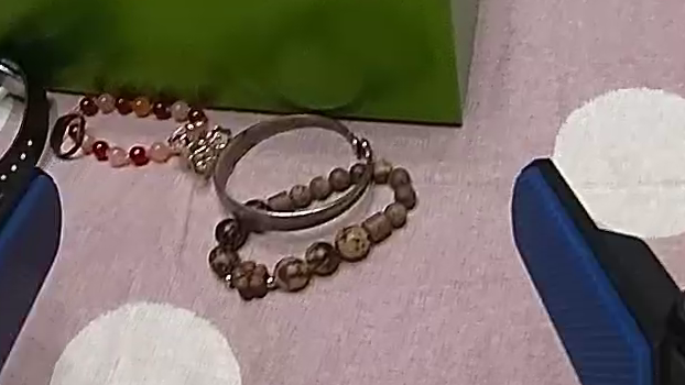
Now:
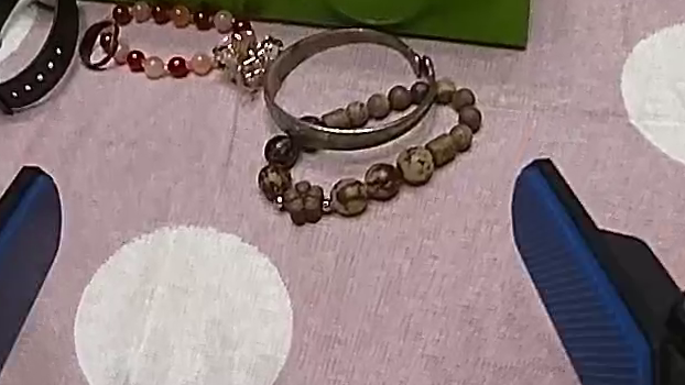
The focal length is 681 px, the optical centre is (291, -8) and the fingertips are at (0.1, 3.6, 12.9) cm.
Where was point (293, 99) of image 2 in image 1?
[243, 182]
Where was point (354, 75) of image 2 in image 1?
[298, 159]
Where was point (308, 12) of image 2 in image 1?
[258, 100]
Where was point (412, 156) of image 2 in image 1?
[348, 235]
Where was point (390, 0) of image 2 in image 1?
[332, 85]
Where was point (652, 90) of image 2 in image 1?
[584, 159]
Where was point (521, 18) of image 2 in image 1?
[456, 96]
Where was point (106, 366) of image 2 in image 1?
out of view
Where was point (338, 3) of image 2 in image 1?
[285, 90]
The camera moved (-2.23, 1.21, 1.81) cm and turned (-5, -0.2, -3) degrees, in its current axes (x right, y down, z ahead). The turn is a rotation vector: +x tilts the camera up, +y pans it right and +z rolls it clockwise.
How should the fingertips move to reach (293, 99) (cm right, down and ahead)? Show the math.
In image 1: (243, 182)
Lens distortion: small
Without the rotation = (243, 182) rotated by (5, 0.2, 3) degrees = (238, 117)
Shift in x = 238 - 293 = -55 px
Pixels from centre = 238 - 291 = -53 px
Depth = (focal length · move right - pixels from centre · move ahead) / shift = (681 · (-2.23) - (-53) · 1.81) / (-55) = (-1518.63 - (-95.93)) / (-55) = -1422.7 / (-55) = 25.9 cm
Right of the camera = (x - centre x) · depth / focal length = (293 - 291) · 25.9 / 681 = 0.1 cm
Down from the camera = (y - centre y) · depth / focal length = (99 - (-8)) · 25.9 / 681 = 4.1 cm
Offset = (right, down, depth) - fingertips = (0.1, 4.1, 25.9) - (0.1, 3.6, 12.9) = (0.0, 0.5, 13.0) cm
Between the fingers? no
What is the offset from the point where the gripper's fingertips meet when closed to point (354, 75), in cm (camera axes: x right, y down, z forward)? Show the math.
In image 1: (298, 159)
Lens distortion: small
Without the rotation = (298, 159) rotated by (5, 0.2, 3) degrees = (293, 97)
Shift in x = 293 - 354 = -61 px
Pixels from centre = 293 - 291 = 2 px
Depth = (focal length · move right - pixels from centre · move ahead) / shift = (681 · (-2.23) - 2 · 1.81) / (-61) = (-1518.63 - 3.62) / (-61) = -1522.25 / (-61) = 25.0 cm
Right of the camera = (x - centre x) · depth / focal length = (354 - 291) · 25.0 / 681 = 2.3 cm
Down from the camera = (y - centre y) · depth / focal length = (75 - (-8)) · 25.0 / 681 = 3.0 cm
Offset = (right, down, depth) - fingertips = (2.3, 3.0, 25.0) - (0.1, 3.6, 12.9) = (2.2, -0.6, 12.1) cm
Between the fingers? no
